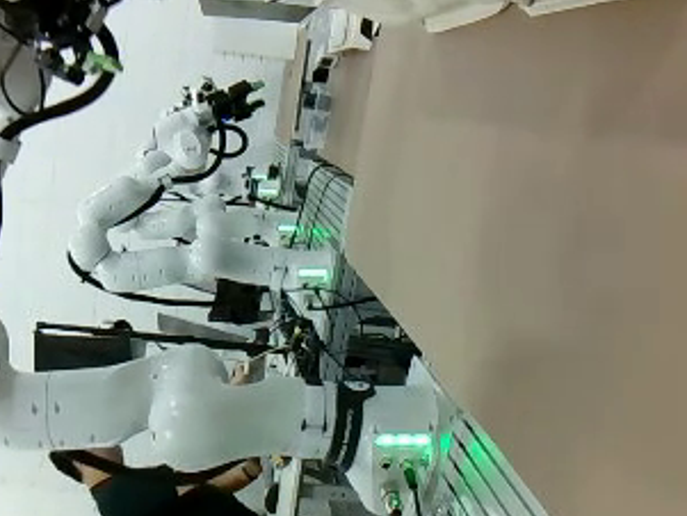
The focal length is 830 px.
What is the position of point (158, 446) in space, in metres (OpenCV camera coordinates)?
(-0.241, 0.243, 1.041)

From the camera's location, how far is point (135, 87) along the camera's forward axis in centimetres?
450.2

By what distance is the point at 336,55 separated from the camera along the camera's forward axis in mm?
2799

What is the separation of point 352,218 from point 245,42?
11.522 ft

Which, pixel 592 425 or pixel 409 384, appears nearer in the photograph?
pixel 592 425

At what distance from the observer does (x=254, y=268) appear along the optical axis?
2314 mm

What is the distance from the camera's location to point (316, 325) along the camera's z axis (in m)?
2.252

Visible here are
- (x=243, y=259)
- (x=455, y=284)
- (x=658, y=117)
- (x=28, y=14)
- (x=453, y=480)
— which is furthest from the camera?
(x=243, y=259)

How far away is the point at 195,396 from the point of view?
3.426 ft

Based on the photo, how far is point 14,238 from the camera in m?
4.533

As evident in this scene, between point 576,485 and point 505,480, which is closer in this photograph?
point 576,485

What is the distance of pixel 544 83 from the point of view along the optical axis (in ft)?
1.989

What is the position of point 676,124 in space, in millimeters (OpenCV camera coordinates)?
(175, -74, 411)

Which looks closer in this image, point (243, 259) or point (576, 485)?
point (576, 485)

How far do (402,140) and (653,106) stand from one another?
0.608 metres

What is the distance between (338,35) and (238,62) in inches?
87.88

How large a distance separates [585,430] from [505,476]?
45.5 cm

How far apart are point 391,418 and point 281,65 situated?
3.752m

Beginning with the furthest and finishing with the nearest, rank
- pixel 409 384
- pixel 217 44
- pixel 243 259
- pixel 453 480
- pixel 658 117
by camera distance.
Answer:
pixel 217 44, pixel 243 259, pixel 409 384, pixel 453 480, pixel 658 117

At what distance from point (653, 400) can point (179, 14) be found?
4442 mm

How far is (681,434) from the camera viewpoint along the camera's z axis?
0.363 meters

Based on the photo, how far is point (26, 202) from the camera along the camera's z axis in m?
4.503

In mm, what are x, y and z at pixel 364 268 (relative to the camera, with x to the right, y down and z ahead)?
(28, 14, 1140)
